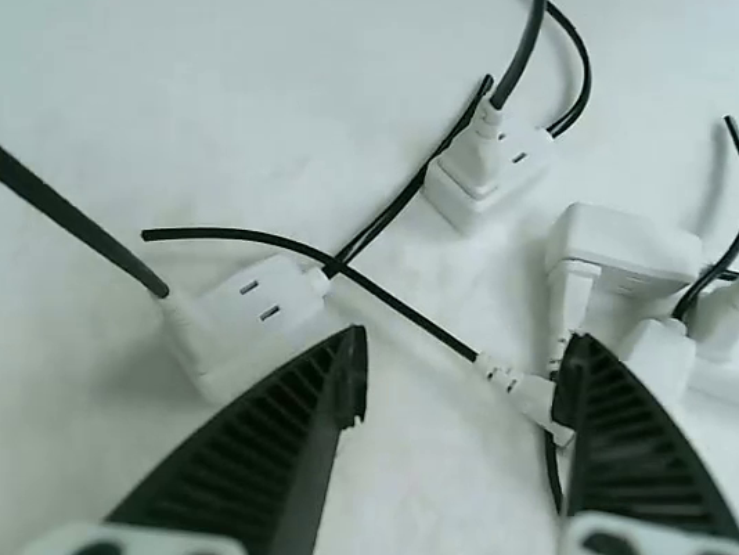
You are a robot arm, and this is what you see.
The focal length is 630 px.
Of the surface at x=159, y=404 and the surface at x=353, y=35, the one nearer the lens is the surface at x=159, y=404.
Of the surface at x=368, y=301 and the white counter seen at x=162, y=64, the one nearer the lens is the surface at x=368, y=301.
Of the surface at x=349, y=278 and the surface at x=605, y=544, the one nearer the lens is the surface at x=605, y=544.
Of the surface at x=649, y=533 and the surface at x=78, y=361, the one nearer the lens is the surface at x=649, y=533.
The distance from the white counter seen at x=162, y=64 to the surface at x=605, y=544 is 0.295 metres.
